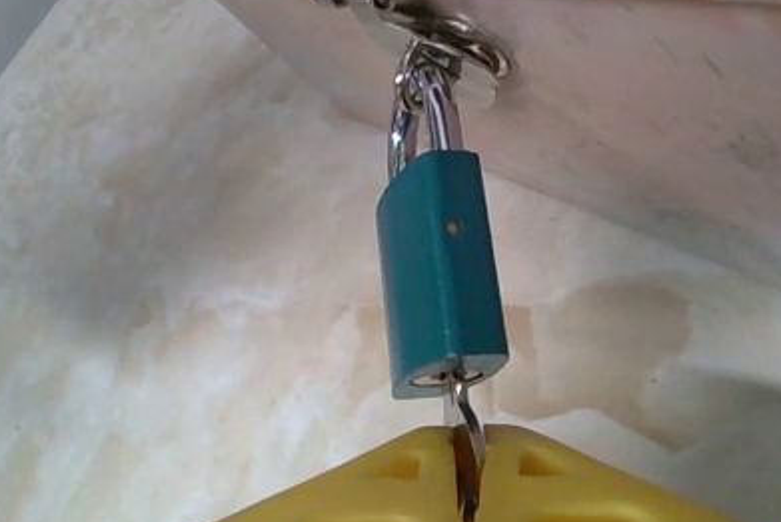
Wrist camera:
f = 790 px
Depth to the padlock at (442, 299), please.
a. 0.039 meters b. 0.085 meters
b
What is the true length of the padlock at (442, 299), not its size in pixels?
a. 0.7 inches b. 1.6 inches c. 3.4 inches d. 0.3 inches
b
